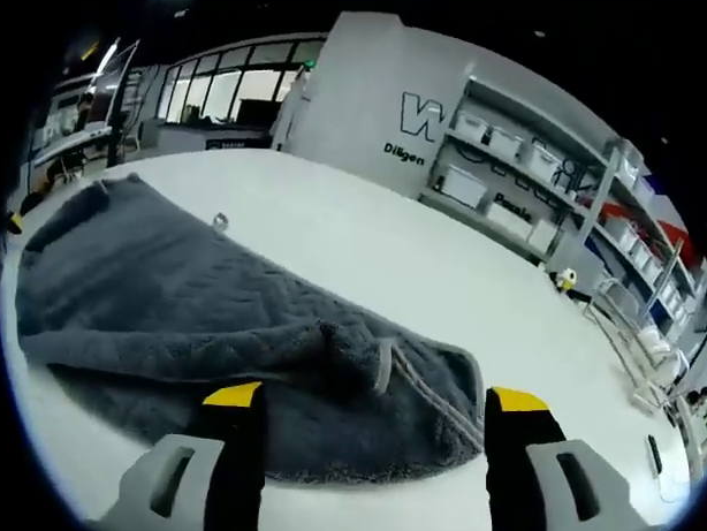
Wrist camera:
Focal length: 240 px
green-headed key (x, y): no green-headed key in view
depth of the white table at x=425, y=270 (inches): 15.2
